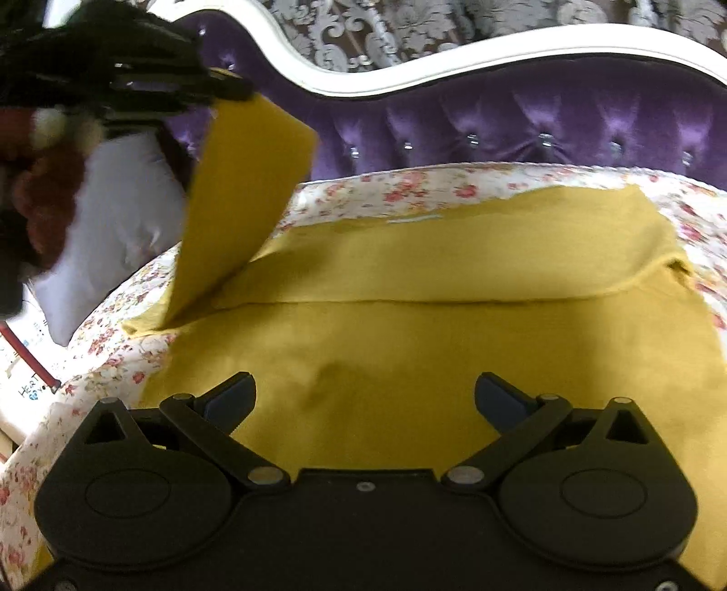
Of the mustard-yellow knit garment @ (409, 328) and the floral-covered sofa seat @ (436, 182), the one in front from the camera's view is the mustard-yellow knit garment.
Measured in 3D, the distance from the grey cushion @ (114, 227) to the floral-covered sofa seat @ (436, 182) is 0.507 m.
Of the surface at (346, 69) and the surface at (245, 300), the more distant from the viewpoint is the surface at (346, 69).
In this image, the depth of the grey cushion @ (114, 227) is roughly 0.440 m.
